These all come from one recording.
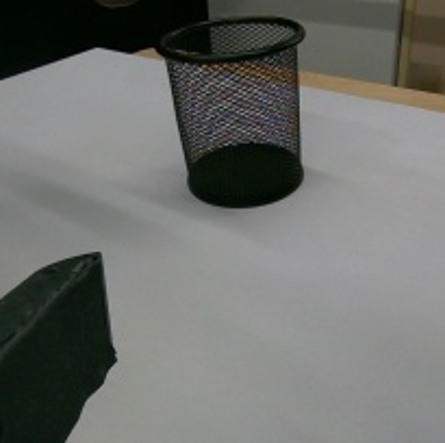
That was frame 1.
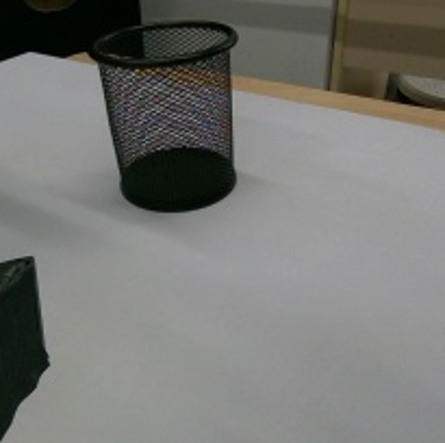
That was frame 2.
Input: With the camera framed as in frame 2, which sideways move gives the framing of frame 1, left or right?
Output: Left.
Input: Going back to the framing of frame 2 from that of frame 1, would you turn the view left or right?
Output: Right.
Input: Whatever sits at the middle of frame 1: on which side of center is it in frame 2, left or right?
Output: Left.
